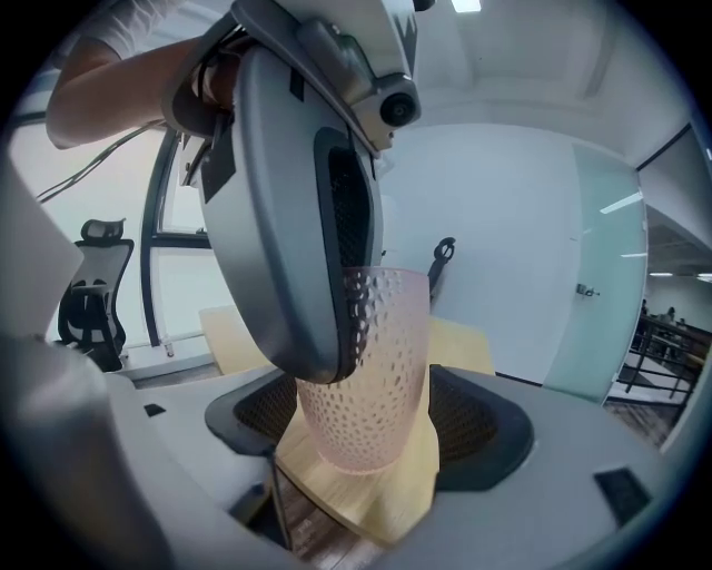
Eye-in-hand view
Prompt: Find the depth of the surface at <466, 347>. I need it in centimeters. Leave out the unit.
Response: 35.6

Prompt: Judging by depth only, is the surface at <513, 279> nearer to the viewer than the surface at <454, 217>? True or false?
Response: true

Prompt: Less than 50 centimeters from the camera: is that where the surface at <434, 281> is? True or false?
Response: false

Prompt: camera to the surface at <491, 268> distance pls
I need it in centimeters. Leave out the unit.
Response: 119.5

Prompt: Tell me if the surface at <453, 284> is beyond 70 centimeters from the camera. True or false?
Response: true

Prompt: the depth at the surface at <426, 246>? I need it in centimeters. Leave out the unit.
Response: 150.5

